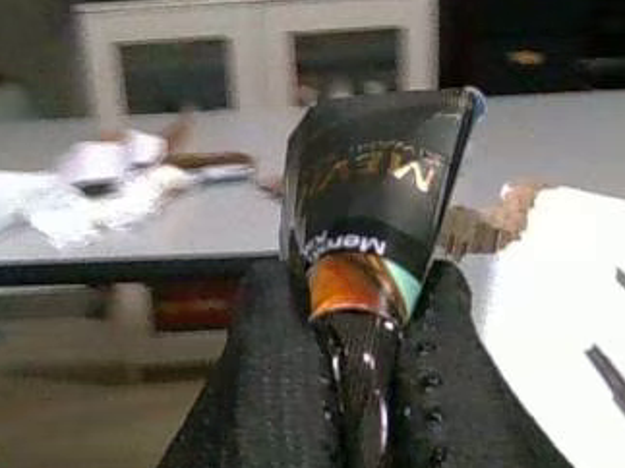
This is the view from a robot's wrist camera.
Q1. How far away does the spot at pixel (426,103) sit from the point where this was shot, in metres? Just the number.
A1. 0.116

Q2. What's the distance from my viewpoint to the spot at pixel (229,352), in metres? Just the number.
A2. 0.078

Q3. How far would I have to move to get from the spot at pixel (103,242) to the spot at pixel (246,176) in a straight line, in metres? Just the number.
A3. 0.213

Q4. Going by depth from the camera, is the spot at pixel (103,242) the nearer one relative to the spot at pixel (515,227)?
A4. no

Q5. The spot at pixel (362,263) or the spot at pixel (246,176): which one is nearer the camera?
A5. spot at pixel (362,263)

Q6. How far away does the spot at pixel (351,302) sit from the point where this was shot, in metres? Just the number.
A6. 0.088

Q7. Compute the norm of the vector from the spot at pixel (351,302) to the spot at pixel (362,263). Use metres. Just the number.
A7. 0.007

